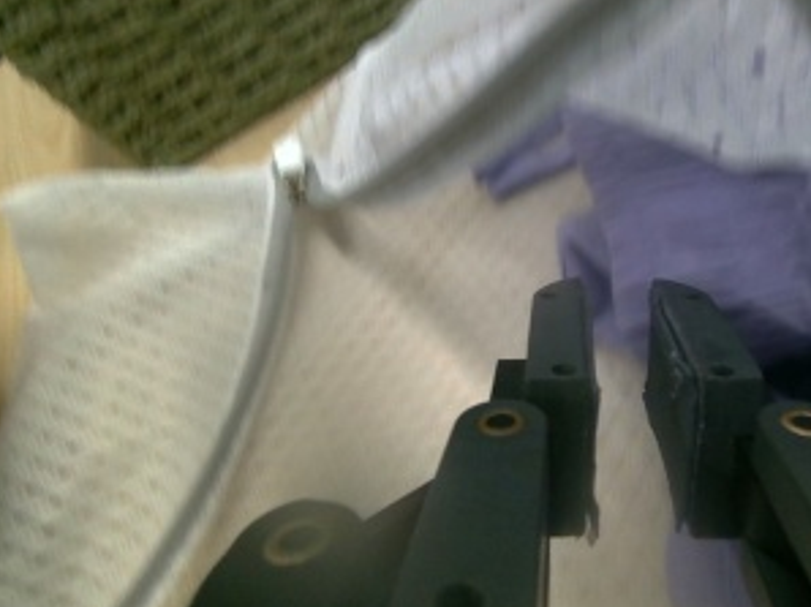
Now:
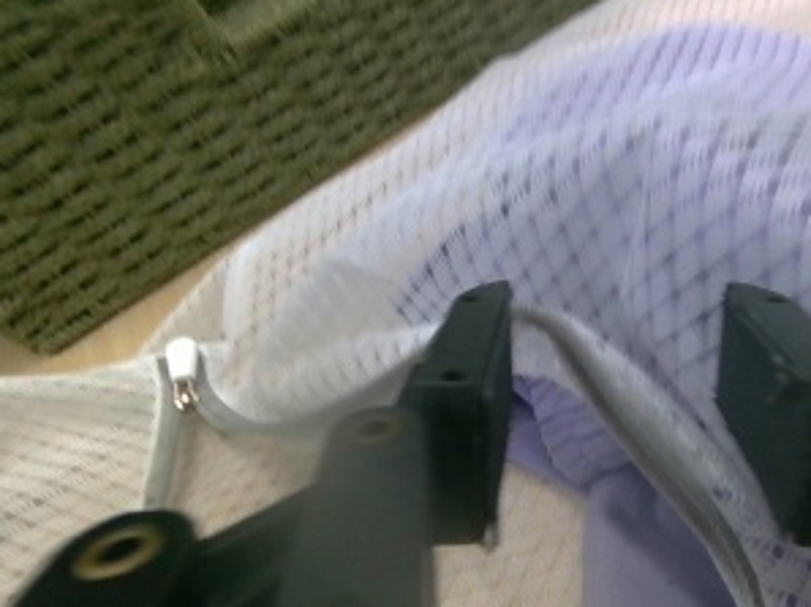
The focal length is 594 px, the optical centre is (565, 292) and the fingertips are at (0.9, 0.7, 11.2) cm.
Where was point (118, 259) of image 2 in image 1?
[232, 76]
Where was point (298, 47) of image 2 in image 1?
out of view
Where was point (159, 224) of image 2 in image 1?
[273, 40]
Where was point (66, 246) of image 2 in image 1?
[182, 54]
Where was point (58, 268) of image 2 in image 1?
[174, 78]
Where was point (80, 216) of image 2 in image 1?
[197, 20]
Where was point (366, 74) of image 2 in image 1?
out of view
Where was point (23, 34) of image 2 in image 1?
out of view
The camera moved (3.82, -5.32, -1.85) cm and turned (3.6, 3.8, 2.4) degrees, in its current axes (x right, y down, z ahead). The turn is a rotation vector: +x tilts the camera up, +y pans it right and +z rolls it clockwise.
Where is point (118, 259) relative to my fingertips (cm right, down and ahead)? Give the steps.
Same point in image 1: (232, 76)
Lens distortion: small
With the camera's turn undone = (232, 76) rotated by (-3.6, -3.8, -2.4) degrees = (177, 125)
Shift in y = 125 - 259 = -134 px
Pixels from centre = 125 - 292 = -167 px
Depth = (focal length × move down - pixels from centre × move ahead) / shift = (594 × (-5.32) - (-167) × (-1.85)) / (-134) = (-3160.08 - 308.95) / (-134) = -3469.03 / (-134) = 25.9 cm
Right of the camera ≈ -19.7 cm
Down from the camera ≈ -1.5 cm
Offset = (right, down, depth) - fingertips = (-19.7, -1.5, 25.9) - (0.9, 0.7, 11.2) = (-20.6, -2.2, 14.7) cm
Between the fingers? no
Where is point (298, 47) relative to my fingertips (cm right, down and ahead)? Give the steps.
Same point in image 1: out of view, so can't triangulate
Depth by eye ≈ 25.2 cm
Right of the camera = (x - centre x) × depth / focal length = (298 - 565) × 25.2 / 594 = -11.3 cm
Down from the camera = (y - centre y) × depth / focal length = (47 - 292) × 25.2 / 594 = -10.4 cm
Offset = (right, down, depth) - fingertips = (-11.3, -10.4, 25.2) - (0.9, 0.7, 11.2) = (-12.2, -11.1, 14.0) cm
Between the fingers? no
